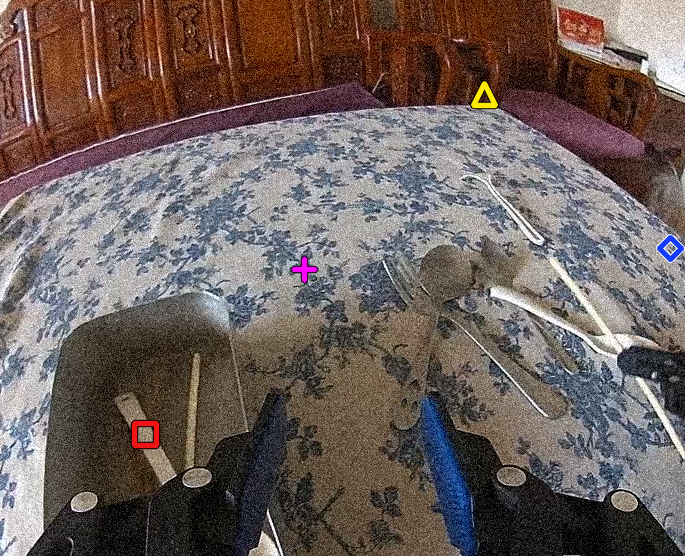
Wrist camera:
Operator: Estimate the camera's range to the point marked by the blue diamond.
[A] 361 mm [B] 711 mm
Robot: A
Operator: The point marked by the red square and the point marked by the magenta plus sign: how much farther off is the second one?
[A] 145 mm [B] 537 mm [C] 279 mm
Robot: A
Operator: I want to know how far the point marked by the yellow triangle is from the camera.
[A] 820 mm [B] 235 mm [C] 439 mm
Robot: A
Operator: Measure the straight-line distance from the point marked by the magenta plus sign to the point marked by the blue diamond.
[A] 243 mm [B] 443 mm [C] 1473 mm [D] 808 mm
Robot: B
